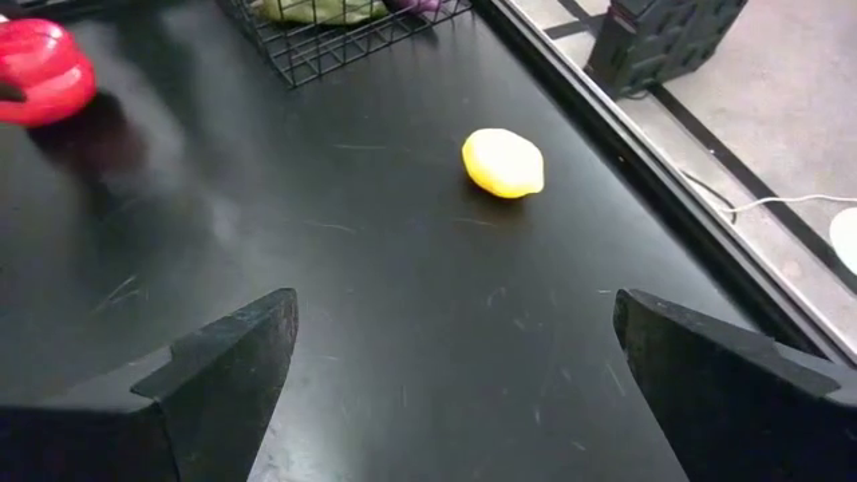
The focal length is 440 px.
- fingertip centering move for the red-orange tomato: left: 12.4 inches, up: 2.5 inches
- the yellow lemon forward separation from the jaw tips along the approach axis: 9.5 inches
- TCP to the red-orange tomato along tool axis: 10.9 inches
